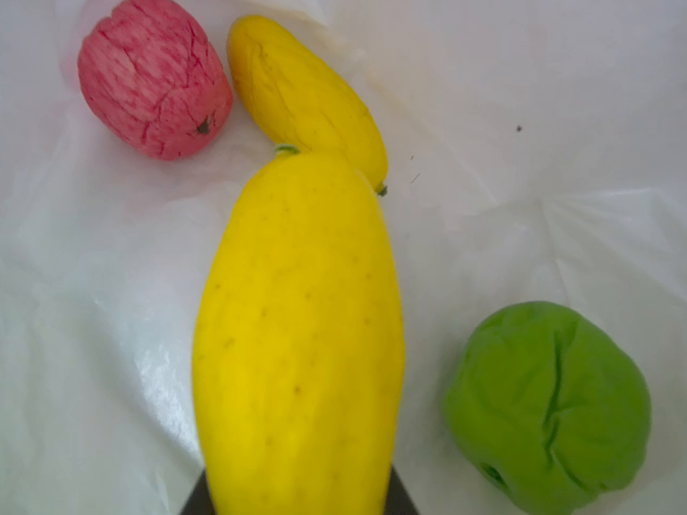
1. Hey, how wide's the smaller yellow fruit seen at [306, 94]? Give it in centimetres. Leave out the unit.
4.7
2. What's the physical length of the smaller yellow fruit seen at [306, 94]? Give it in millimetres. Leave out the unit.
114
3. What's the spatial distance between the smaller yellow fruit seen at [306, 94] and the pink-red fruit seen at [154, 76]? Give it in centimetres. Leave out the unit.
7.2
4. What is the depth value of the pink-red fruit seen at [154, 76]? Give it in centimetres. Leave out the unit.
15.5
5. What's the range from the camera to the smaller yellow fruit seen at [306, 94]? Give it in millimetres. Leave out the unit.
183
